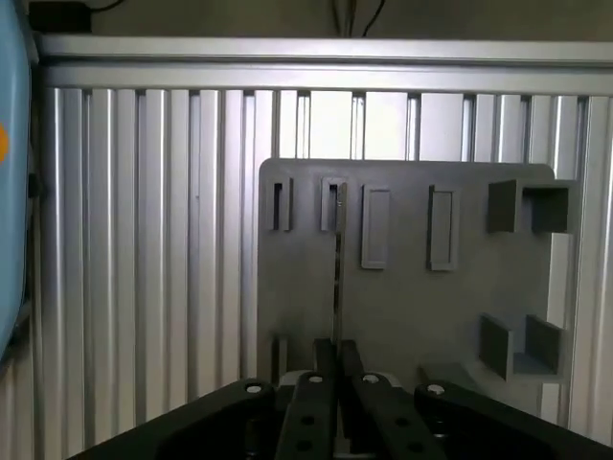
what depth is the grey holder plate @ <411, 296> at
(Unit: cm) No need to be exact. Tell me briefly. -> Maybe 27 centimetres.
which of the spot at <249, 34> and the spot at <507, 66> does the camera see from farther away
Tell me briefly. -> That would be the spot at <249, 34>.
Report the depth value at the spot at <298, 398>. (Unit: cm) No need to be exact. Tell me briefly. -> 10 centimetres from the camera.
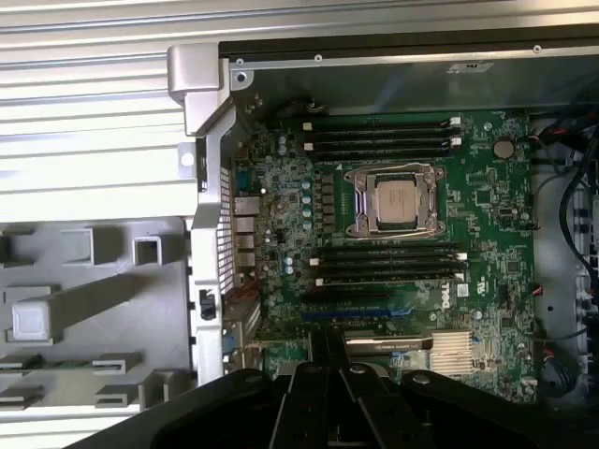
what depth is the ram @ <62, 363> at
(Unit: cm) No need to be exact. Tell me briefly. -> Maybe 41 centimetres.
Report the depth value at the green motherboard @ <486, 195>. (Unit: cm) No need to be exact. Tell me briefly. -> 38 centimetres from the camera.
